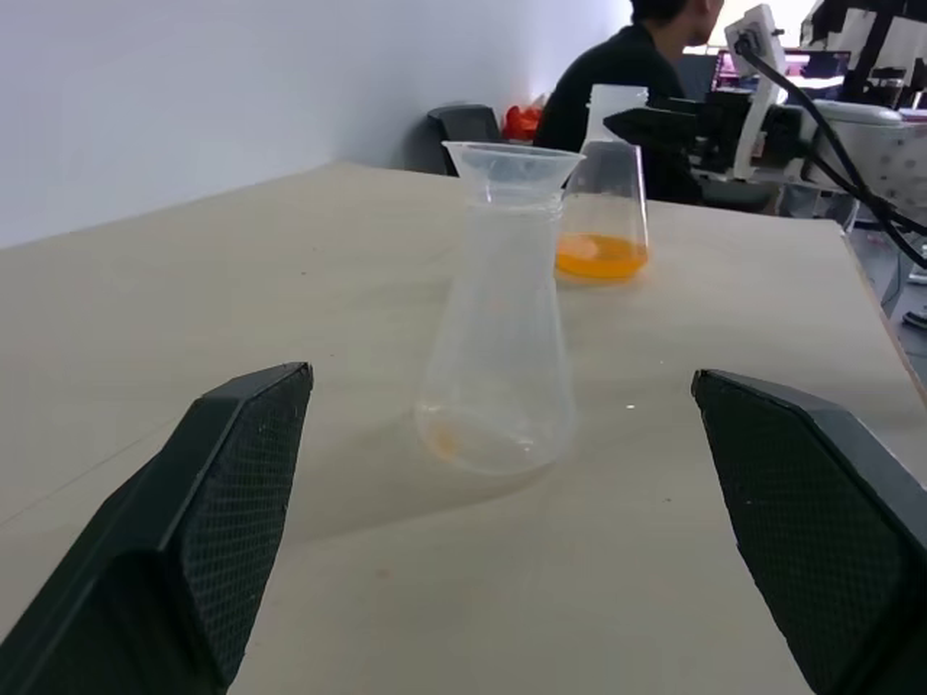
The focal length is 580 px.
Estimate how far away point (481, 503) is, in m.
0.25
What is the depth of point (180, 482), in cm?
6.2
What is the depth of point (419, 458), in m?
0.27
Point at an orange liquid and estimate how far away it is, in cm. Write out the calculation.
Pixel: (597, 257)
Endpoints: (600, 279), (603, 237)
Size in pixels = sqrt((603 - 600)^2 + (279 - 237)^2) = 42 px
True size ≈ 3.5 cm
Depth = focal length * true size / size in pixels = 580 * 3.5 / 42 = 48.3 cm
